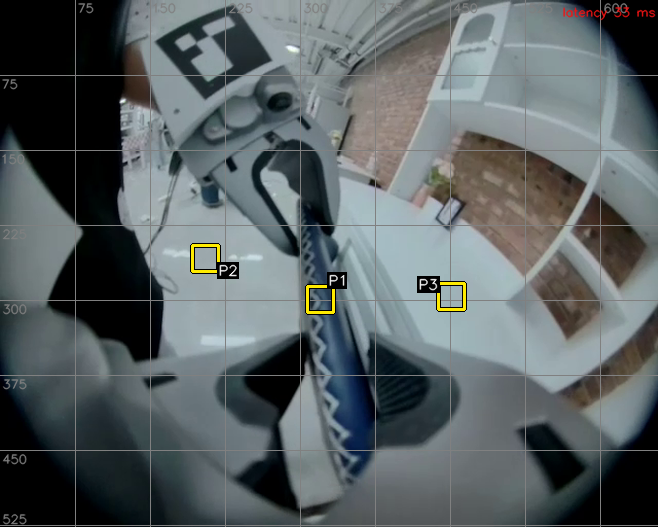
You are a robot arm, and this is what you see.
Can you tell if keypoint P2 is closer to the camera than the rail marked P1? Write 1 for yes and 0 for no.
0
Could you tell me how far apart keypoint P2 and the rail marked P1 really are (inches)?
~51.1 inches
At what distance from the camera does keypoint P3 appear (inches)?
~9.9 inches
